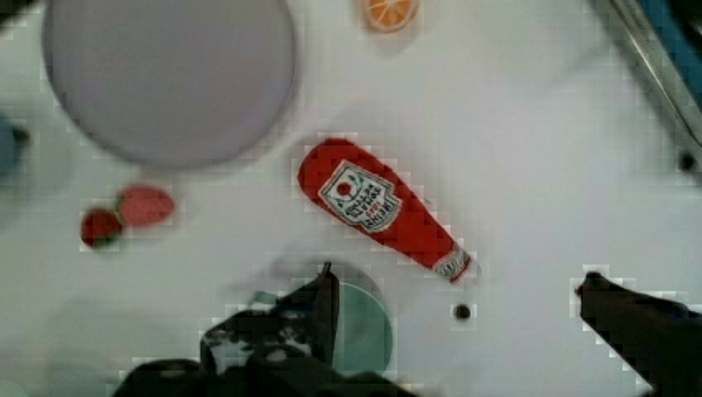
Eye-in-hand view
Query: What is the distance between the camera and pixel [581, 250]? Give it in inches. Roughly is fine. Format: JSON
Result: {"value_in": 20}
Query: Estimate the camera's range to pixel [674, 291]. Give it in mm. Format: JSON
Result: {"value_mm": 506}
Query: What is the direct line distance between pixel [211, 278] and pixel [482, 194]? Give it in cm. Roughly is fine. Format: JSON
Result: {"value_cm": 29}
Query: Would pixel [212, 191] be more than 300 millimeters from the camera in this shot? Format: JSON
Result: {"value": true}
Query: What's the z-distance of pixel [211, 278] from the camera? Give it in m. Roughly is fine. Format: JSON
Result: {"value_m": 0.51}
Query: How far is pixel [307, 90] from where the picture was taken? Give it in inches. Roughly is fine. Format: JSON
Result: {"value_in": 21}
